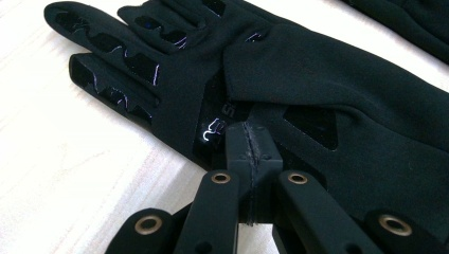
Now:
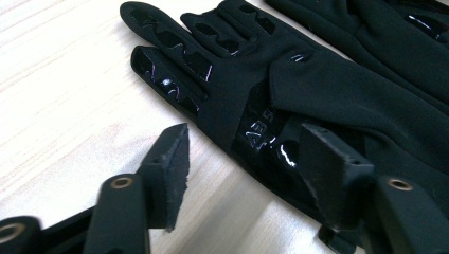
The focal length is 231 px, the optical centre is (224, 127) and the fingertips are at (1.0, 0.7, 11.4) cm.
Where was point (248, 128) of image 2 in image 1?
[207, 129]
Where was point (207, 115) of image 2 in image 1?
[161, 122]
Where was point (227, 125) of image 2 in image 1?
[184, 130]
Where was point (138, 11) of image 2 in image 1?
[64, 13]
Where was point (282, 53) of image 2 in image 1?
[236, 35]
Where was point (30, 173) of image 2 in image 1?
out of view
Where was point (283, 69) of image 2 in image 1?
[238, 54]
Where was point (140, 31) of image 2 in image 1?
[71, 37]
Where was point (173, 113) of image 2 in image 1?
[126, 123]
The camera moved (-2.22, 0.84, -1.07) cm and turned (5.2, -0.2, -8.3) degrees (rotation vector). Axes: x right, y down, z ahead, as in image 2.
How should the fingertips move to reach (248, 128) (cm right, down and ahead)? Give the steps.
Same point in image 1: (207, 129)
Lens distortion: small
Without the rotation = (207, 129) rotated by (-5.2, 0.2, 8.3) degrees = (206, 148)
Parallax in x = 206 - 248 = -42 px
Pixels from centre = 206 - 224 = -18 px
Depth = (focal length · move right - pixels from centre · move ahead) / parallax = (231 · (-2.22) - (-18) · (-1.07)) / (-42) = (-512.82 - 19.26) / (-42) = -532.08 / (-42) = 12.7 cm
Right of the camera = (x - centre x) · depth / focal length = (248 - 224) · 12.7 / 231 = 1.3 cm
Down from the camera = (y - centre y) · depth / focal length = (128 - 127) · 12.7 / 231 = 0.1 cm
Offset = (right, down, depth) - fingertips = (1.3, 0.1, 12.7) - (1.0, 0.7, 11.4) = (0.3, -0.6, 1.3) cm
Would closing now pinch that exact spot? maybe
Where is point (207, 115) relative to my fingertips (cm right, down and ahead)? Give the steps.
Same point in image 1: (161, 122)
Lens distortion: small
Without the rotation = (161, 122) rotated by (-5.2, 0.2, 8.3) degrees = (162, 134)
Parallax in x = 162 - 207 = -45 px
Pixels from centre = 162 - 224 = -62 px
Depth = (focal length · move right - pixels from centre · move ahead) / parallax = (231 · (-2.22) - (-62) · (-1.07)) / (-45) = (-512.82 - 66.34) / (-45) = -579.16 / (-45) = 12.9 cm
Right of the camera = (x - centre x) · depth / focal length = (207 - 224) · 12.9 / 231 = -0.9 cm
Down from the camera = (y - centre y) · depth / focal length = (115 - 127) · 12.9 / 231 = -0.7 cm
Offset = (right, down, depth) - fingertips = (-0.9, -0.7, 12.9) - (1.0, 0.7, 11.4) = (-1.9, -1.4, 1.5) cm
Would closing now pinch that exact spot? no
